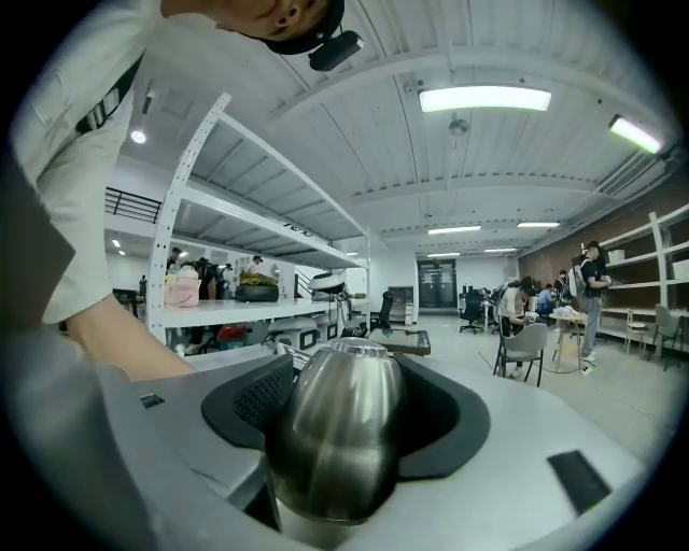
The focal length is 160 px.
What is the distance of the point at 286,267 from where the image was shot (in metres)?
4.144

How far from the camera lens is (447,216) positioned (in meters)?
3.453

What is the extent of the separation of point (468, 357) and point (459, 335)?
1489mm

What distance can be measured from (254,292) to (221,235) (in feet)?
1.397

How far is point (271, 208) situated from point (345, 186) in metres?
1.699

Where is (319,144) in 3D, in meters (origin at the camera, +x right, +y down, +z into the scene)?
(-0.323, -1.630, 1.701)

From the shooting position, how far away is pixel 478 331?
3.452m

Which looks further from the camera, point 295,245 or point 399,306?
point 399,306

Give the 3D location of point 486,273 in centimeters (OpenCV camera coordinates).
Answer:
(451.3, -3.1, 424.2)

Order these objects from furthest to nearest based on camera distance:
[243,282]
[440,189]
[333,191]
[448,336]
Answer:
[448,336] → [333,191] → [440,189] → [243,282]

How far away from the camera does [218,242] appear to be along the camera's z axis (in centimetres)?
96.6

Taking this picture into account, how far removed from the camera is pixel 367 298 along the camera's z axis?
6.340ft

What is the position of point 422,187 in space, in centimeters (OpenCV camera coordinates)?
(127.2, -143.1, 233.2)

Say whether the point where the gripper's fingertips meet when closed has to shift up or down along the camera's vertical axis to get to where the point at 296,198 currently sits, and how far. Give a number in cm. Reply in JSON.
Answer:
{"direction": "up", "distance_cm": 67.3}

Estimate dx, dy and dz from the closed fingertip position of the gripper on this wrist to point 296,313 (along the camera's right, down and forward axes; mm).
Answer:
(-265, 166, 772)

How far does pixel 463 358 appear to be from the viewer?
2137mm

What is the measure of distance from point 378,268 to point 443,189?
3119mm

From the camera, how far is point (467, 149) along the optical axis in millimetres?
1485

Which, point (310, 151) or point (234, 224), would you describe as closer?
point (234, 224)

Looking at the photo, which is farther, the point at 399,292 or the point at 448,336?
the point at 399,292

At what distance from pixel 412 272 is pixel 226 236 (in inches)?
189.22

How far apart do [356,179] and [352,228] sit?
1149 millimetres

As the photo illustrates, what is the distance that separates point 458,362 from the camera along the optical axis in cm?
207.3

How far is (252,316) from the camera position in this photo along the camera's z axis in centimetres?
62.4

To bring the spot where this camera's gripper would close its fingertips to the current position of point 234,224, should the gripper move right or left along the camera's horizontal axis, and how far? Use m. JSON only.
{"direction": "left", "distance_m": 0.553}

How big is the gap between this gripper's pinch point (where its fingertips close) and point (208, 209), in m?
0.716

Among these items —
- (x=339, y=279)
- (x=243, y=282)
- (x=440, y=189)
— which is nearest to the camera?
(x=243, y=282)
